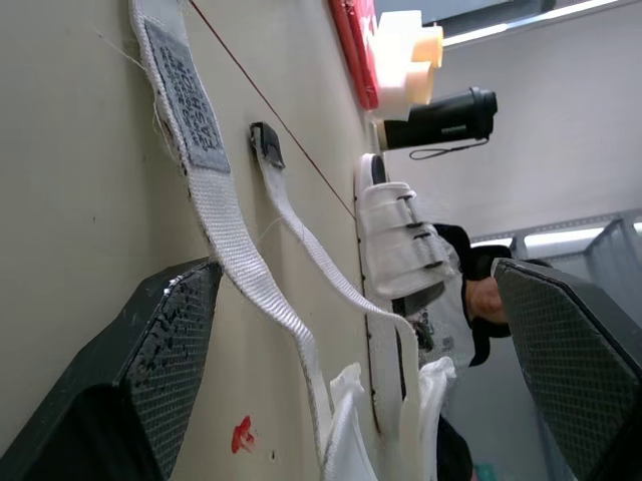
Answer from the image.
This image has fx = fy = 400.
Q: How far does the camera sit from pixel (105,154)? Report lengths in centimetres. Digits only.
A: 8.9
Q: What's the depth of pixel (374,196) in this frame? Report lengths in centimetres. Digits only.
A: 38.8
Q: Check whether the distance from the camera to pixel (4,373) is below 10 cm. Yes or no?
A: yes
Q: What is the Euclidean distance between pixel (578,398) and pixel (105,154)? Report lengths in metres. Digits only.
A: 0.107
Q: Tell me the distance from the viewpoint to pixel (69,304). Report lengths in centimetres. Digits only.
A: 7.5
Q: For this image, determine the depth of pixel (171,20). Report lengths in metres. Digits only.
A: 0.111
